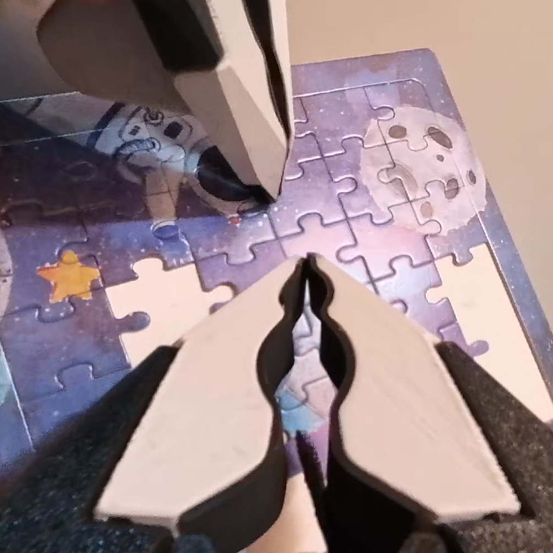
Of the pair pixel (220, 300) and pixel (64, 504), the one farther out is pixel (220, 300).
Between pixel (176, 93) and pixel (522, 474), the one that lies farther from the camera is pixel (176, 93).
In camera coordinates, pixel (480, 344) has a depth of 7.1 inches.
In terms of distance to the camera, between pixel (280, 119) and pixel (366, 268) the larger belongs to pixel (366, 268).
